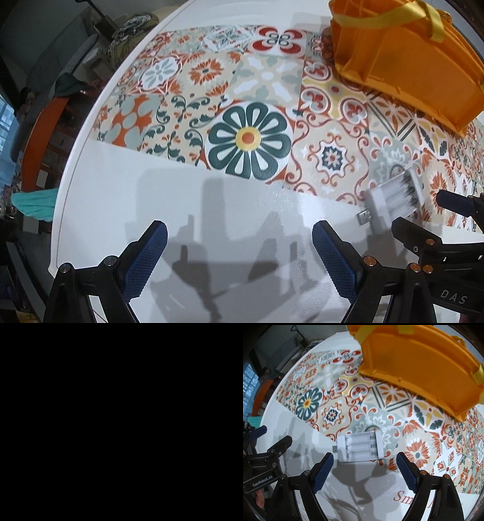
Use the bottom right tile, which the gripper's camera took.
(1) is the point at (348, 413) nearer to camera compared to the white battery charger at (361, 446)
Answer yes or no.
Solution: No.
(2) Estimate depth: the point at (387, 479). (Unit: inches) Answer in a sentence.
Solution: The camera is separated from the point at (387, 479) by 5.5 in.
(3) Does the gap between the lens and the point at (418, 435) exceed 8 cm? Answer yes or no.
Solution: Yes.
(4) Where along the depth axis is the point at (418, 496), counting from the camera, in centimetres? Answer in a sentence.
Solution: In this image, the depth of the point at (418, 496) is roughly 4.4 cm.
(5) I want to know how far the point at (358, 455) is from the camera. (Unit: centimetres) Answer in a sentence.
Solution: The point at (358, 455) lies at roughly 14.9 cm from the camera.
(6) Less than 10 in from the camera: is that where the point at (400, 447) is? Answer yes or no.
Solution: Yes.
